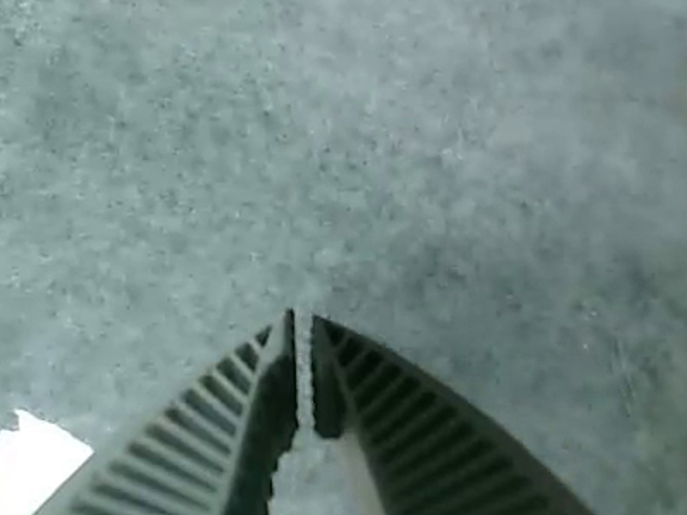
(1) How far from the camera would you say the point at 181,484 is? Give it in cm. Leave out the unit.
Solution: 9.2
(2) Depth estimate for the point at 305,69, please. Give it in cm. Leave out the unit.
Solution: 17.8
(3) How distant is the point at 12,167 from the point at 305,69? Give it in cm. Leave out the unit.
Solution: 7.0
(4) For the log: distance between the white paper scrap seen at 14,479 and the point at 551,78? Give it in cm. Leave out the unit.
Solution: 14.9
(5) What depth does the camera see the point at 12,167 at? Give it in cm. Leave out the unit.
Solution: 17.6
